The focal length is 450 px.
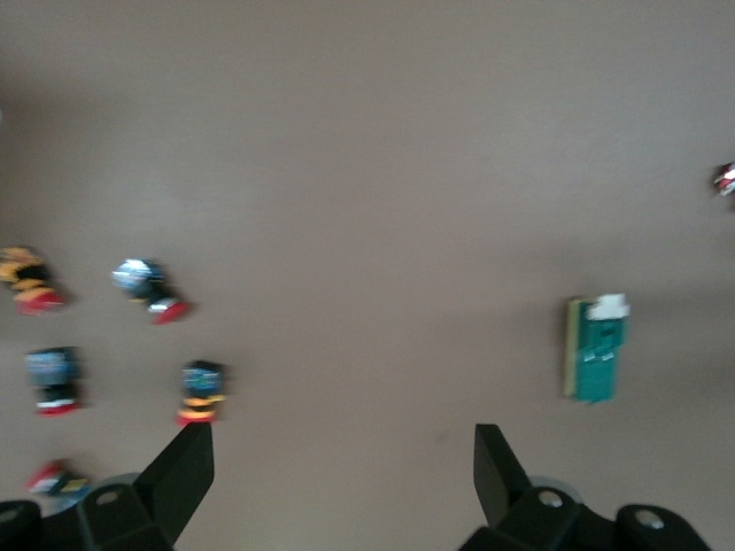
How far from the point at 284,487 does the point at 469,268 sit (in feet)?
1.192

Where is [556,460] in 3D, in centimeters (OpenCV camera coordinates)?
(24.0, 23.3, 57.2)

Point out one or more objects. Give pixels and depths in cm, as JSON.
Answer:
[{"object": "load switch", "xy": [596, 350], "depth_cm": 51.5}]

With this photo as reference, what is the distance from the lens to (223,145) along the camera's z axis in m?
0.506

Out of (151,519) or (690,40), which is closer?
(151,519)

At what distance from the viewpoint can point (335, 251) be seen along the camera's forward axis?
0.527 m

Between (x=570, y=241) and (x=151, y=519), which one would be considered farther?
(x=570, y=241)

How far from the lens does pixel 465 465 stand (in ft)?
1.867

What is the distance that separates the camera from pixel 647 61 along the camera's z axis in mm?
505

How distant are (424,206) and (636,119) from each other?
26.7 centimetres

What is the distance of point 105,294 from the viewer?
52.7 cm

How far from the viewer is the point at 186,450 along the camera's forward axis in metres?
0.132

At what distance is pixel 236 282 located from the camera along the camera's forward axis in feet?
1.735

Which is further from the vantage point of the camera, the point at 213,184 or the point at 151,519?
the point at 213,184

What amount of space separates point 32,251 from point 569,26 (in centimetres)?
67.0

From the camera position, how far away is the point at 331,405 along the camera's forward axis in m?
0.553

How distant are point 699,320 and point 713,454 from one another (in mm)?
182

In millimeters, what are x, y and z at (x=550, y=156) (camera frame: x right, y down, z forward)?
(210, -145, 517)
